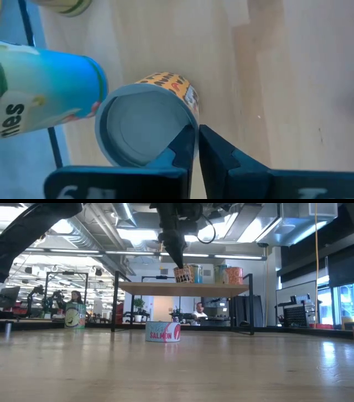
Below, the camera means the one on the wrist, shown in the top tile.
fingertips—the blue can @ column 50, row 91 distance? 0.106 meters
